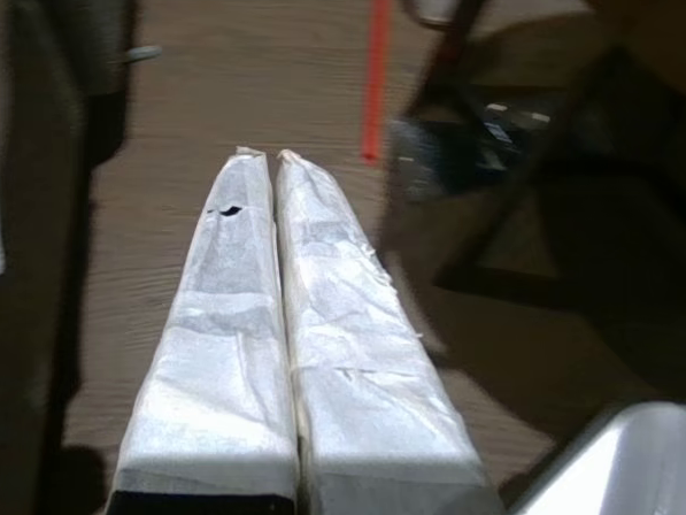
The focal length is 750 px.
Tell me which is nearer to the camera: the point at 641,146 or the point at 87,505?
the point at 87,505

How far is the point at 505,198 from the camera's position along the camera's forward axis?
0.61 m

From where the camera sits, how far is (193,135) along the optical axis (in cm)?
83.2

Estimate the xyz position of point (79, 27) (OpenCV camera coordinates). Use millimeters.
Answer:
(-217, -190, 580)

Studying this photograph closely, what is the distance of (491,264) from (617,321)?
5.38 inches

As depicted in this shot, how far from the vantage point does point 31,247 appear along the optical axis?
52.9 centimetres

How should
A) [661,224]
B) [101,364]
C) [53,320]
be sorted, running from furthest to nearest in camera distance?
[661,224], [101,364], [53,320]

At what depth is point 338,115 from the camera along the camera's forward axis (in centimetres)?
86.3

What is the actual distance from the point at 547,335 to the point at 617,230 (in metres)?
0.15

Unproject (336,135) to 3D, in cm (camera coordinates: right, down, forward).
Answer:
(-1.2, -13.8, 85.2)

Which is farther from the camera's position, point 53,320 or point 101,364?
point 101,364

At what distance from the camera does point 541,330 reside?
2.665ft

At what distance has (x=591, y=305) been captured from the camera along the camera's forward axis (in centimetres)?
83.6

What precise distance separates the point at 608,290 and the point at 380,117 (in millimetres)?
301

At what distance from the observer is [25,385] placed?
1.761 feet

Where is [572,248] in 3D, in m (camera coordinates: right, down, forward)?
(0.237, -0.010, 0.857)

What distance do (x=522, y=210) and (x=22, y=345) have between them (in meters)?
0.56

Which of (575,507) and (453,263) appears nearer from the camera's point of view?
(575,507)

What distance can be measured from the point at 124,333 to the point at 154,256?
0.09m

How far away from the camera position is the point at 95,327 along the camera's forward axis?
743 millimetres

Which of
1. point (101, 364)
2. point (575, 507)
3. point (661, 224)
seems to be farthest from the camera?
point (661, 224)

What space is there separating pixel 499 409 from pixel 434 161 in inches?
10.46

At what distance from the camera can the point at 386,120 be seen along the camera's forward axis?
86.7cm
